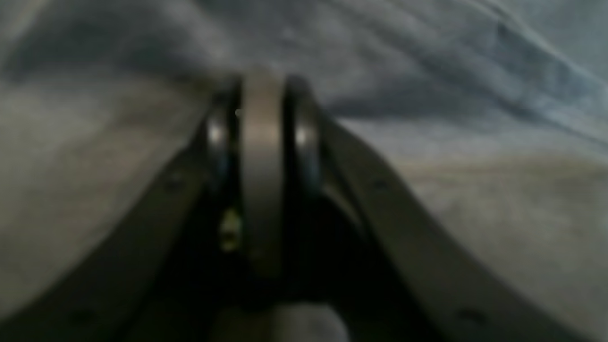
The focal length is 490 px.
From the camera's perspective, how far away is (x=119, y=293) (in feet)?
0.198

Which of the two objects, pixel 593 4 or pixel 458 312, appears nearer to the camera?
pixel 458 312

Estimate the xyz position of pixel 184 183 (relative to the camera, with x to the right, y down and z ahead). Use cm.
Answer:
(-2.0, 0.2, 8.2)

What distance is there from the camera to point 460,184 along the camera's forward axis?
0.136 meters

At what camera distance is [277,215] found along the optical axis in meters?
0.093

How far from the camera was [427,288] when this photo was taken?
2.46 inches

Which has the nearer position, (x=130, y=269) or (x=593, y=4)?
(x=130, y=269)

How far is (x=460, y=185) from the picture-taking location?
0.135 meters

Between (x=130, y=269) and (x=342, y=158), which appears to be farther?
(x=342, y=158)

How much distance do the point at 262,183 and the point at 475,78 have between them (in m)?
0.076

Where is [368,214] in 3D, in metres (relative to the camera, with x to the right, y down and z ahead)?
(0.010, 0.006, 0.076)

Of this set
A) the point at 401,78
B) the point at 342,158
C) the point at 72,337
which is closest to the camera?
the point at 72,337

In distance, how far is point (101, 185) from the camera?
4.20 inches

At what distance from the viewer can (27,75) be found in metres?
0.103

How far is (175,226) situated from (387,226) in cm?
3.1

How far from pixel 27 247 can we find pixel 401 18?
0.104 m

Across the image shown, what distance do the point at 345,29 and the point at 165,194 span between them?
0.069m

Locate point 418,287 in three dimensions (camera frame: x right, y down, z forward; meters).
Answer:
(0.014, 0.014, 0.062)

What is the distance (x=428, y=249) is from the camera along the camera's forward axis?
0.227 feet

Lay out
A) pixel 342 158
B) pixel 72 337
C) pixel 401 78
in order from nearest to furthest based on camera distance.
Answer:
pixel 72 337 < pixel 342 158 < pixel 401 78

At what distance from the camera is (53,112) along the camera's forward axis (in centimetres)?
10.6

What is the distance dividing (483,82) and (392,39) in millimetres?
30
